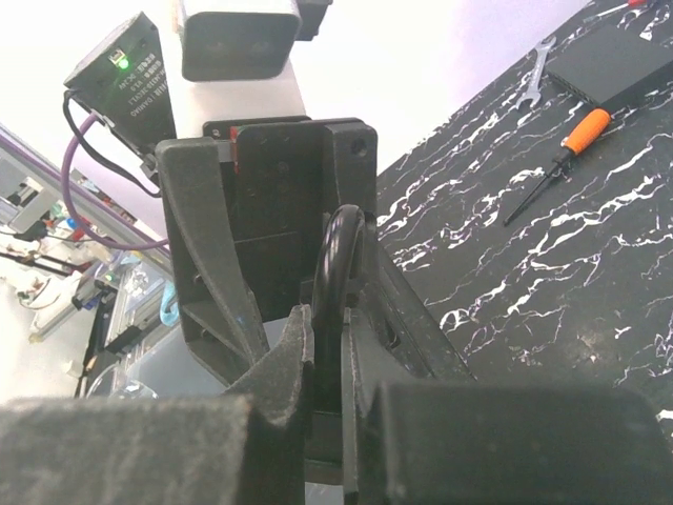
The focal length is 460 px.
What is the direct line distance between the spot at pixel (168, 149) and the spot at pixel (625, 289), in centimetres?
~42.8 cm

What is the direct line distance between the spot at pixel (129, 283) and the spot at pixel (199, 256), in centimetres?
~105.3 cm

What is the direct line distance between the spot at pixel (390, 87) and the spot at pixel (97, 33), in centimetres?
~46.6 cm

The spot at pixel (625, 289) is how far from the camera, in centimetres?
~42.4 cm

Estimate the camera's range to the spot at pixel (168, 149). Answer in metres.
~0.164 m

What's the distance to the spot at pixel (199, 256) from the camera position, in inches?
~6.8 in

